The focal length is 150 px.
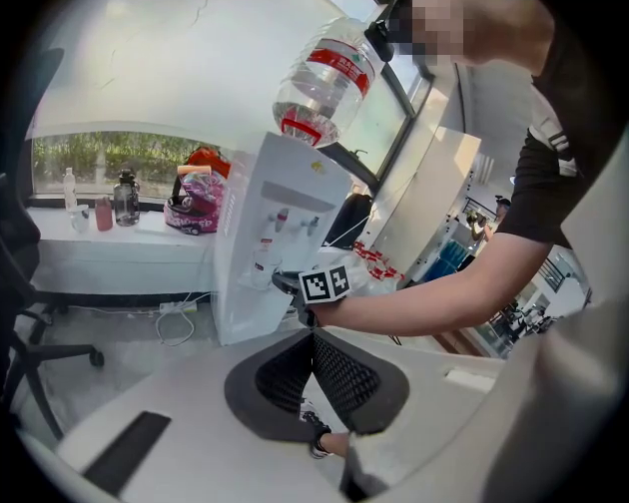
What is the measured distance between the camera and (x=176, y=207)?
483 millimetres

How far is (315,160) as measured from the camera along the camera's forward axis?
322mm

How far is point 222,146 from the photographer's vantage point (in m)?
0.64

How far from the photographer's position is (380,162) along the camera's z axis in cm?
132.6

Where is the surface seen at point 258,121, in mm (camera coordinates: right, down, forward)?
(-316, -737, 660)

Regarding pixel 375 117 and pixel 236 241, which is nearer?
pixel 236 241

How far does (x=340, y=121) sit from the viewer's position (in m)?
0.34

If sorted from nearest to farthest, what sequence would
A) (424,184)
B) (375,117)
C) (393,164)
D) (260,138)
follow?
(260,138)
(375,117)
(424,184)
(393,164)

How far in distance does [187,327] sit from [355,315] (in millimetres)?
797

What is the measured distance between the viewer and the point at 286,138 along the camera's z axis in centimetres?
25.6

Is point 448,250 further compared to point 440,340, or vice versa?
point 448,250

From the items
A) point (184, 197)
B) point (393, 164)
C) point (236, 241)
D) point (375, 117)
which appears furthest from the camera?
point (393, 164)

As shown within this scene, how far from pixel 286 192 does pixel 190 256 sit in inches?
21.13

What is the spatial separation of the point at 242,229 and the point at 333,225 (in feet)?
3.28

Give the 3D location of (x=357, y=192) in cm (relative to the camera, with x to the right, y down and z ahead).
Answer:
(47.2, -64.7, 153.9)

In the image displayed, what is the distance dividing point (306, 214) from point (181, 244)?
528 millimetres

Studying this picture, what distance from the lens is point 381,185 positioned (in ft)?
4.67

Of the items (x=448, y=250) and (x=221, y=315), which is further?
(x=448, y=250)

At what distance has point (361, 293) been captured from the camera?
88.1 cm

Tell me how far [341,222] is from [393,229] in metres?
0.54

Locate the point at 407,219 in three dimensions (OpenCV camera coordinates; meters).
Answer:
(0.854, -0.297, 1.235)

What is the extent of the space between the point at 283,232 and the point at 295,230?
4.1 centimetres

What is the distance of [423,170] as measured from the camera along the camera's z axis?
3.662 feet
